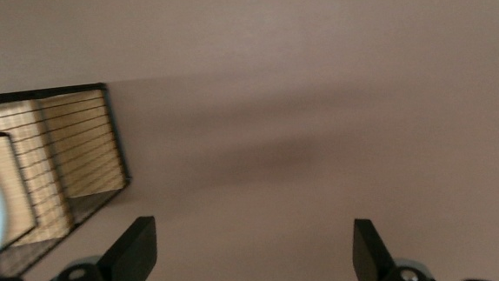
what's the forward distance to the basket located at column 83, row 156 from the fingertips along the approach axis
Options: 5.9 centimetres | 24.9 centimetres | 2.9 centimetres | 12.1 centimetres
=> 24.9 centimetres
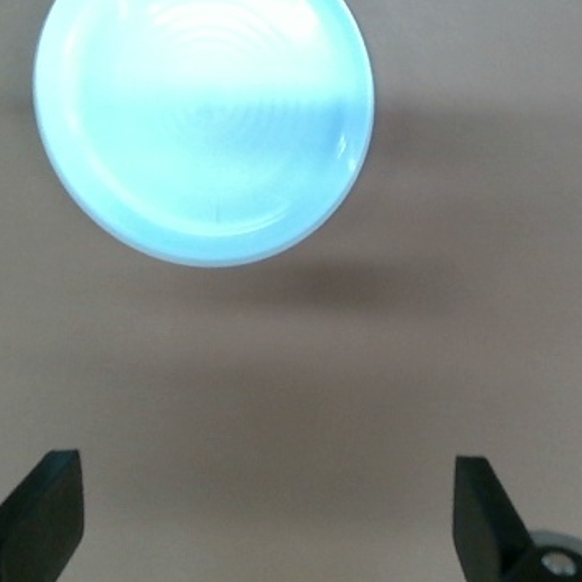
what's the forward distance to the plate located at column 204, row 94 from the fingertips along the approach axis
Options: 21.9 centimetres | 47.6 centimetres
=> 21.9 centimetres
